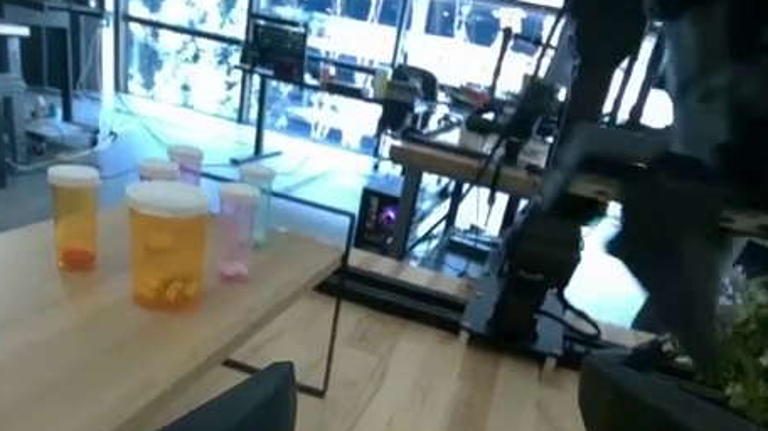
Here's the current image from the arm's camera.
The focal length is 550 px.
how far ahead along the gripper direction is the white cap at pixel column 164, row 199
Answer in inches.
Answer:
7.8 in
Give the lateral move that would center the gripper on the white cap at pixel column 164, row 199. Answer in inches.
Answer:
Left: 5.2 in
